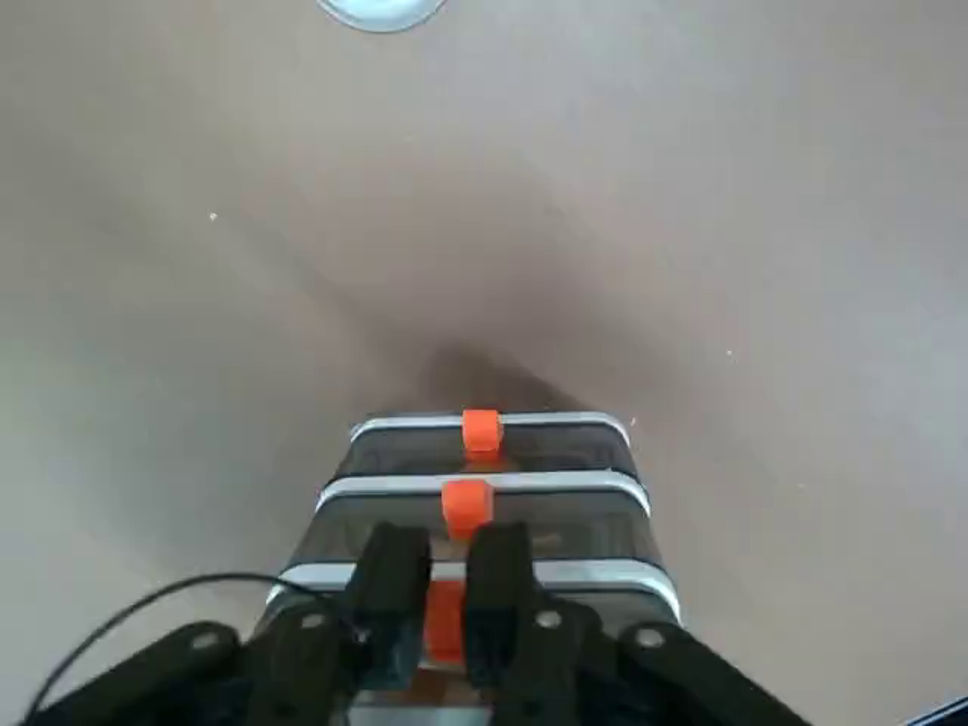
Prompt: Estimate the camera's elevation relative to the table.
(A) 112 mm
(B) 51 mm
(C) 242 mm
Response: (C)

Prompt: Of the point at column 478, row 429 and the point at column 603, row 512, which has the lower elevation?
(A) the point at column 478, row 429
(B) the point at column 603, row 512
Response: (A)

